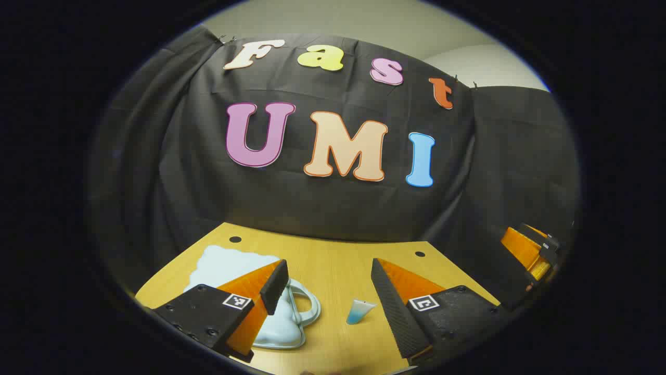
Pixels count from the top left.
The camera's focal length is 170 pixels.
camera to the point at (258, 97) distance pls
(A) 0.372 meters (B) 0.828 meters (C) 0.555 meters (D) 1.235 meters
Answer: (C) 0.555 meters
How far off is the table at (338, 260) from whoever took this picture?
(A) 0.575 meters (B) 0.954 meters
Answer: (A) 0.575 meters
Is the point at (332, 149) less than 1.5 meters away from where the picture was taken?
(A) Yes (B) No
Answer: (A) Yes
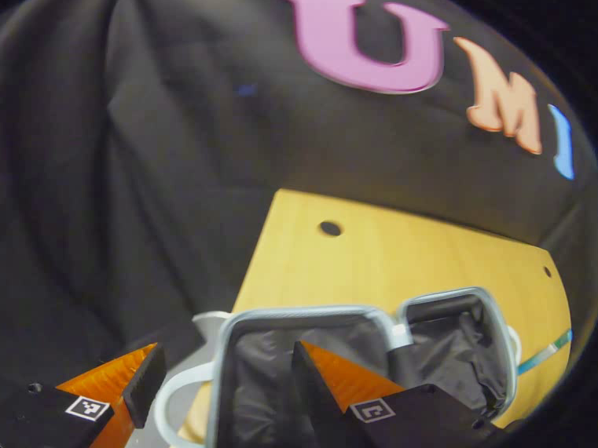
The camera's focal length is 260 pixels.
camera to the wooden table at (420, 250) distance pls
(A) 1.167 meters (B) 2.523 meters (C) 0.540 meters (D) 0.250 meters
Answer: (C) 0.540 meters
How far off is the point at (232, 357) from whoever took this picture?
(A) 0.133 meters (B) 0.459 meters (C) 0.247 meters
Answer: (C) 0.247 meters
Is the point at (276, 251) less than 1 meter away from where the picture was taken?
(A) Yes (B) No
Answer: (A) Yes
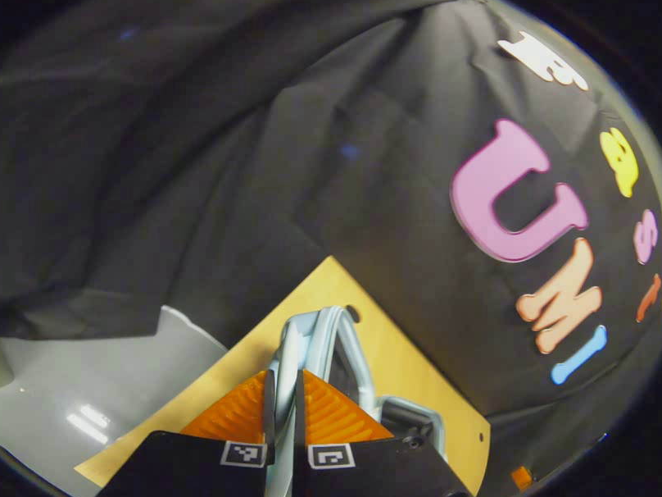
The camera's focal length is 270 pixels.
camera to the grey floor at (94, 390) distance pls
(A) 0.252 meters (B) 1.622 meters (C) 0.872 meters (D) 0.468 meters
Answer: (D) 0.468 meters
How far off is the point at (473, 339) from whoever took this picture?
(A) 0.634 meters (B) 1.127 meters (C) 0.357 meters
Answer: (A) 0.634 meters
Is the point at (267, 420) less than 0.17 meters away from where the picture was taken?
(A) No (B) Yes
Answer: (B) Yes
